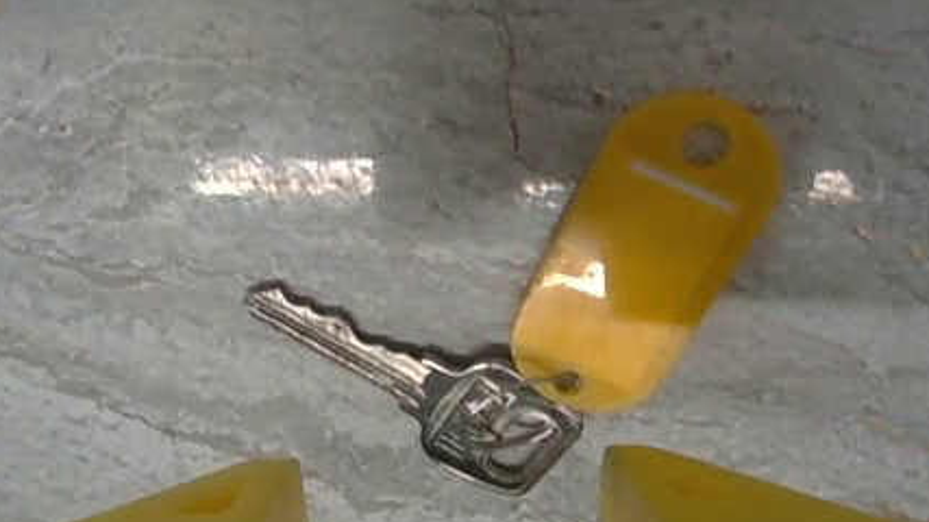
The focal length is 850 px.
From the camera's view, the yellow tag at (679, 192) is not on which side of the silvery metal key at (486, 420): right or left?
left
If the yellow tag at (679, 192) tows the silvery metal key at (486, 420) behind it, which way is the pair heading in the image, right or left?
right
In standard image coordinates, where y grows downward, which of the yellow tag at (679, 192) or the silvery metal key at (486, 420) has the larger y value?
the silvery metal key
